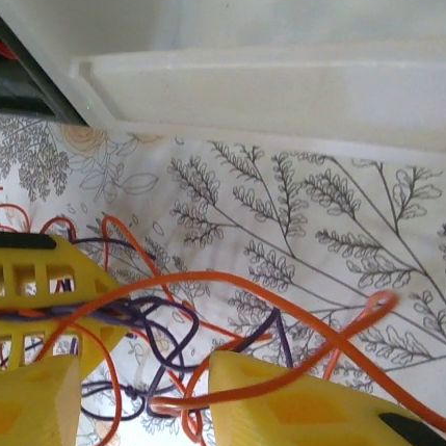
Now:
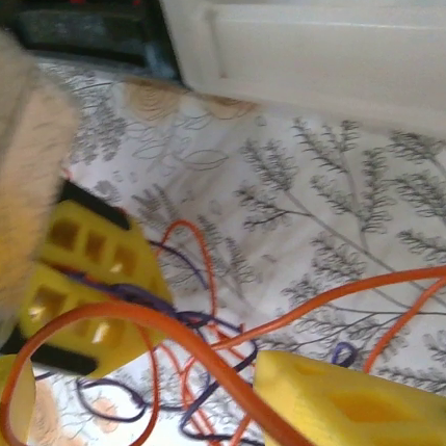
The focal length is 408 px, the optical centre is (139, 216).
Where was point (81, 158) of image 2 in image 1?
[38, 195]
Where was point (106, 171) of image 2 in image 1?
[60, 204]
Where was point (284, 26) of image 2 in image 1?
[147, 72]
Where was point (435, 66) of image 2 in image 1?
[277, 97]
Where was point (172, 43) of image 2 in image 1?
[64, 95]
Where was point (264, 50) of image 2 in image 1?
[139, 94]
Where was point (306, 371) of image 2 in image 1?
on the gripper
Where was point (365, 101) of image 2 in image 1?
[235, 131]
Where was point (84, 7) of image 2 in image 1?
out of view
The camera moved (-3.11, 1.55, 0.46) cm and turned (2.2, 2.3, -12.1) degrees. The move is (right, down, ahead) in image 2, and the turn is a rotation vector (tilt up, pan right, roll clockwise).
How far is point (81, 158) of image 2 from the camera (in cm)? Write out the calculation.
In image 1: (38, 195)
Lens distortion: small
Corrected for the turn = (38, 195) rotated by (-2.2, -2.3, 12.1) degrees = (26, 188)
Disparity in x = 26 - 81 = -55 px
Pixels from centre = 26 - 139 = -113 px
Depth = (focal length * move right - pixels from centre * move ahead) / disparity = (408 * (-3.11) - (-113) * 0.46) / (-55) = (-1268.88 - (-51.98)) / (-55) = -1216.9 / (-55) = 22.1 cm
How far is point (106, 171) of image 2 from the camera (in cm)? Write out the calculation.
In image 1: (60, 204)
Lens distortion: small
Corrected for the turn = (60, 204) rotated by (-2.2, -2.3, 12.1) degrees = (46, 201)
Disparity in x = 46 - 106 = -60 px
Pixels from centre = 46 - 139 = -93 px
Depth = (focal length * move right - pixels from centre * move ahead) / disparity = (408 * (-3.11) - (-93) * 0.46) / (-60) = (-1268.88 - (-42.78)) / (-60) = -1226.1 / (-60) = 20.4 cm
